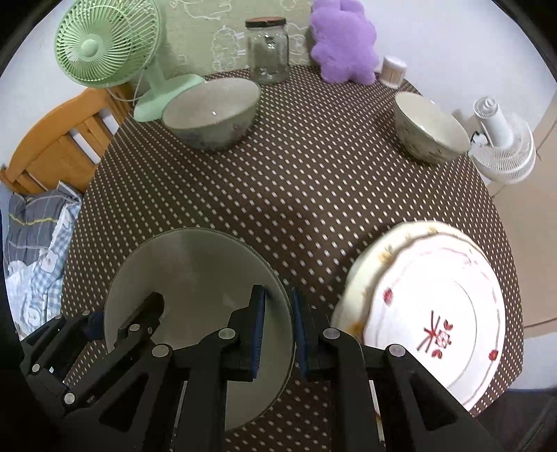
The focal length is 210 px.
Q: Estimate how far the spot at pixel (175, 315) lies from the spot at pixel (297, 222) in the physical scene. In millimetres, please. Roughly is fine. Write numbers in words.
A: One hundred forty-four millimetres.
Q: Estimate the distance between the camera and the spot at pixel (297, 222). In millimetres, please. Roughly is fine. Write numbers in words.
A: Two hundred seventeen millimetres.
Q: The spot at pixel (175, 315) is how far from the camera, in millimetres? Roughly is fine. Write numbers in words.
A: One hundred forty-five millimetres.
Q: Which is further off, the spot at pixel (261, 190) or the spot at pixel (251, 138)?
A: The spot at pixel (251, 138).
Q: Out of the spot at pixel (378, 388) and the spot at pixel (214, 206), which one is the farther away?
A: The spot at pixel (214, 206).
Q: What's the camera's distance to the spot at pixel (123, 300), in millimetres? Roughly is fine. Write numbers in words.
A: One hundred sixteen millimetres.
